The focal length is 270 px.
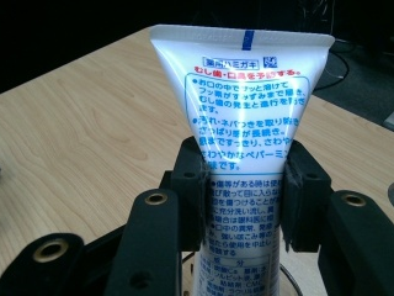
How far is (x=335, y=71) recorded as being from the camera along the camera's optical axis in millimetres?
1482

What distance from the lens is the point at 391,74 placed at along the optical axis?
141.3 cm

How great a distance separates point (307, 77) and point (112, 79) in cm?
42.5

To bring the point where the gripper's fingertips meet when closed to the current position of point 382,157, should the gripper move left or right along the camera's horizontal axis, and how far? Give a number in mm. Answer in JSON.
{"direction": "right", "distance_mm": 199}

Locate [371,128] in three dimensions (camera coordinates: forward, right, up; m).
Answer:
(0.327, 0.224, 0.025)

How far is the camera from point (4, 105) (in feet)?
1.444

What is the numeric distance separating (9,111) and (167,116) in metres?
0.247

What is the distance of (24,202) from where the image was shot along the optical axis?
1.026 ft

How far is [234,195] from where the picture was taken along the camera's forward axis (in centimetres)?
8.5

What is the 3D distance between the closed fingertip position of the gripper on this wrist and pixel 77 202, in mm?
249

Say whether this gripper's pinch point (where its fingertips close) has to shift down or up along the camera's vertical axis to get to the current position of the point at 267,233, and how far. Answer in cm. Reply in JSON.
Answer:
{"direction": "down", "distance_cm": 2.2}

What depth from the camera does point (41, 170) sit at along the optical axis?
1.121ft

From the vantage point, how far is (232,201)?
8.5cm

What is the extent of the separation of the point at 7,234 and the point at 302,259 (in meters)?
0.295

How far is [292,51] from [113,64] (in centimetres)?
46.0

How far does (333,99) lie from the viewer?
4.370 ft

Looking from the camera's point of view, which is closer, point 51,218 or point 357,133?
point 51,218

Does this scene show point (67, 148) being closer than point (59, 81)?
Yes

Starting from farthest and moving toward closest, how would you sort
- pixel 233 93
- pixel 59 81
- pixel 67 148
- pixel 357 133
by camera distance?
pixel 59 81 → pixel 67 148 → pixel 357 133 → pixel 233 93

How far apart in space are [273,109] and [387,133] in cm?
31.9

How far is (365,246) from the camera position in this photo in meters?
0.053

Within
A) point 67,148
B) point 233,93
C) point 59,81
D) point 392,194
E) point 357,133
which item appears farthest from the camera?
point 59,81

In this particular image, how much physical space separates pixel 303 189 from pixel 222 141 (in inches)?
1.11

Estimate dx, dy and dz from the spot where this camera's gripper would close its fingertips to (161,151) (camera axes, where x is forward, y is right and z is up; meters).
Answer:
(0.229, -0.062, 0.003)

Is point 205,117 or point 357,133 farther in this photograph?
point 357,133

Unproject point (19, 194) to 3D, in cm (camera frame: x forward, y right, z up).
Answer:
(32.2, -20.4, -5.3)

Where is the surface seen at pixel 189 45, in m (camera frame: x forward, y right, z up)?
(0.085, -0.002, 0.033)
